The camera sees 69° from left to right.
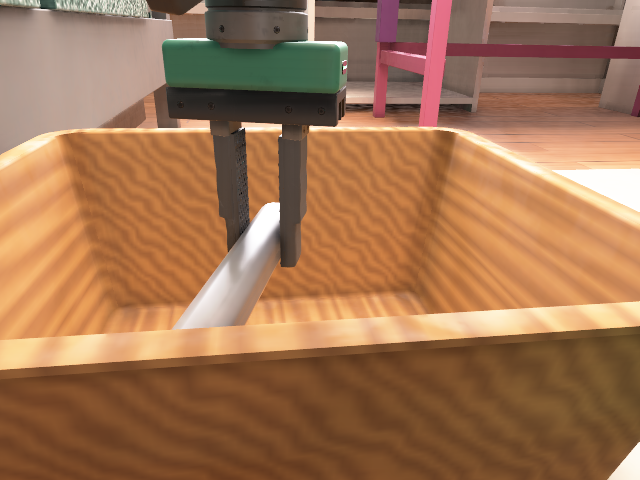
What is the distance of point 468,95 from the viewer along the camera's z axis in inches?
86.42

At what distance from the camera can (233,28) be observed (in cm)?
26.6

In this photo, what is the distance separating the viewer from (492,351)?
0.673 feet

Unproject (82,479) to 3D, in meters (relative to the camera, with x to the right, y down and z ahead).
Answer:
(-0.110, 0.111, 0.216)

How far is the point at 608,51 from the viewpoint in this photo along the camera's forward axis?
2.04 meters

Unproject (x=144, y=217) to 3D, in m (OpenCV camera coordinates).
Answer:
(-0.207, -0.026, 0.546)

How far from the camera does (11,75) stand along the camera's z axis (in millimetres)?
519

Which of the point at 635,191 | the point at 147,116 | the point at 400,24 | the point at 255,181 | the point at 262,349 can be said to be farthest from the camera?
the point at 400,24

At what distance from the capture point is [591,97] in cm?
280.4

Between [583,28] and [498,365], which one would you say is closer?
[498,365]

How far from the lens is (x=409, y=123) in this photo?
189.3cm

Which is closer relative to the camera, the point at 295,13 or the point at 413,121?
the point at 295,13

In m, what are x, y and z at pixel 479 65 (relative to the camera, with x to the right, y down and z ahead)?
(0.719, -0.787, 2.093)

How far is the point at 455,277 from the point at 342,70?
31.0 cm

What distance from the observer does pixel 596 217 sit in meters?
0.33

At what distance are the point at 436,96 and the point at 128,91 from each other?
863mm

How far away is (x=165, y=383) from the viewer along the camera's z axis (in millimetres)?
189

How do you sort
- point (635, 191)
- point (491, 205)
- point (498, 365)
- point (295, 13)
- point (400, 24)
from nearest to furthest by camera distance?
point (498, 365), point (295, 13), point (491, 205), point (635, 191), point (400, 24)

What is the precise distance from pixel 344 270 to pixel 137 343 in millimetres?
438

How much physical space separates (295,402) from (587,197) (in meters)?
0.27

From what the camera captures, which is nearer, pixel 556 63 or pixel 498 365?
pixel 498 365

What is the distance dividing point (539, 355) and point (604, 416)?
7.3 cm

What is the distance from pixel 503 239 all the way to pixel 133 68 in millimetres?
937
